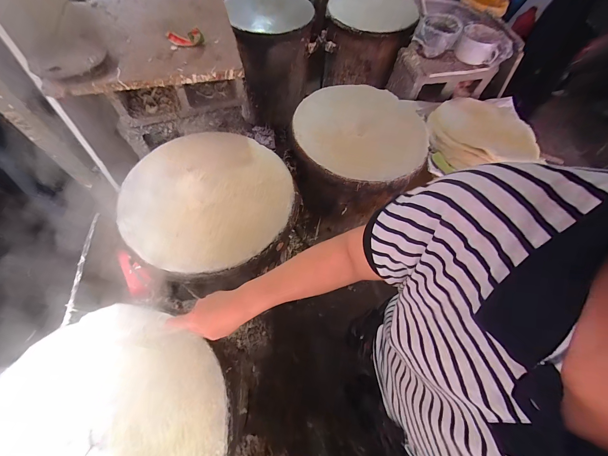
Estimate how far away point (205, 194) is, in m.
0.58
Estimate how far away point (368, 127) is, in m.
0.73
